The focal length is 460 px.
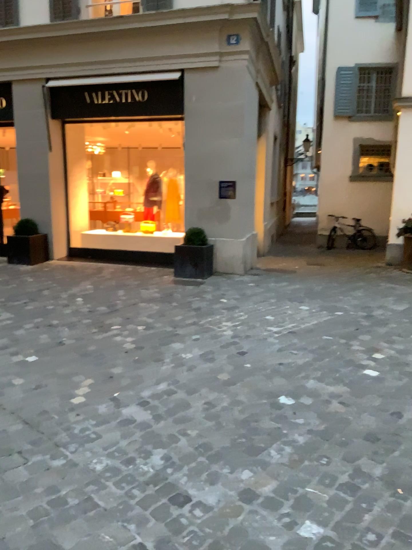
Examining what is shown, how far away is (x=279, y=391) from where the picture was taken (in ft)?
10.0

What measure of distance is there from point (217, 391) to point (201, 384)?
145 mm

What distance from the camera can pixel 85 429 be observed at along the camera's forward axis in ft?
8.41

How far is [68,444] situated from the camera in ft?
7.93

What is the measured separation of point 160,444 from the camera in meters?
2.41

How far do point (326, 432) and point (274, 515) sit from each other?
2.46 ft

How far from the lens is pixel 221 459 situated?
228 cm

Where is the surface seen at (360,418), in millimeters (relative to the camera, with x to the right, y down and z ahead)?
(907, 874, 2676)

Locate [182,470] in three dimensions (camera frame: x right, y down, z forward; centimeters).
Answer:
(-11, 96, 219)

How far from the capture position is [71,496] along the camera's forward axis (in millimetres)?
2014

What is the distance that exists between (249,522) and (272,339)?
2304 mm

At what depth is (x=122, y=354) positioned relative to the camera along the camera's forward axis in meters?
3.71

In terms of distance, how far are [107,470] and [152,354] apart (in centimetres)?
154

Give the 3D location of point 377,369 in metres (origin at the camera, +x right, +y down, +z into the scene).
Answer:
(1.28, 0.75, 3.40)

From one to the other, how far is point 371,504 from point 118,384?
5.83ft

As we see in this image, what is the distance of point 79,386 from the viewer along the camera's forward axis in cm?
311

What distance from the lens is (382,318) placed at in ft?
16.0
